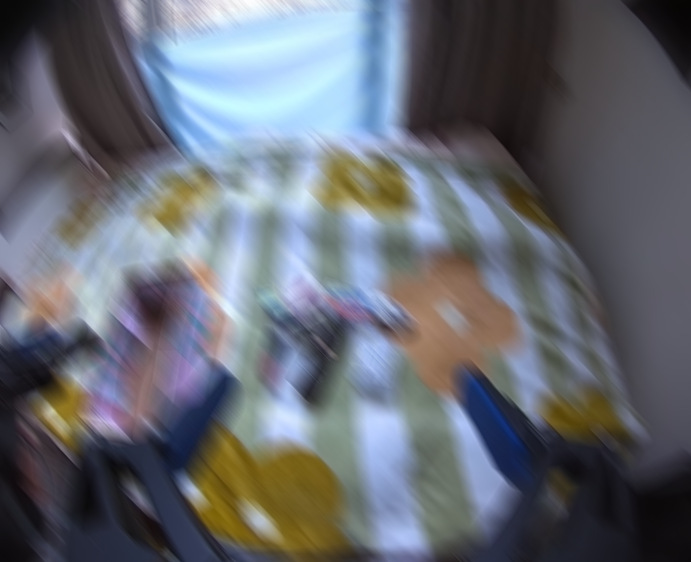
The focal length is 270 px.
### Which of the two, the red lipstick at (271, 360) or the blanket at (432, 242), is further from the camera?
The blanket.

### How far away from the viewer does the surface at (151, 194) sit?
About 69.6 cm.

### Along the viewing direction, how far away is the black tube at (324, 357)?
About 40.7 cm.

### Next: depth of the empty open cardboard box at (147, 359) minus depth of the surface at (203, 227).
About -17.9 cm.

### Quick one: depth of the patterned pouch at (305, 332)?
About 43.2 cm.

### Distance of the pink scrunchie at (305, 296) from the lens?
About 44.1 cm.

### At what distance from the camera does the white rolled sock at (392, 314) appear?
About 44.5 cm.

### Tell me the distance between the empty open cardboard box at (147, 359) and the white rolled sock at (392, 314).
About 48.1 cm.

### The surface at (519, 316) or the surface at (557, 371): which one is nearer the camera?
The surface at (557, 371).

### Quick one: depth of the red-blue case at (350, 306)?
About 46.1 cm.

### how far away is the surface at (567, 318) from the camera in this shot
About 40.5 cm.

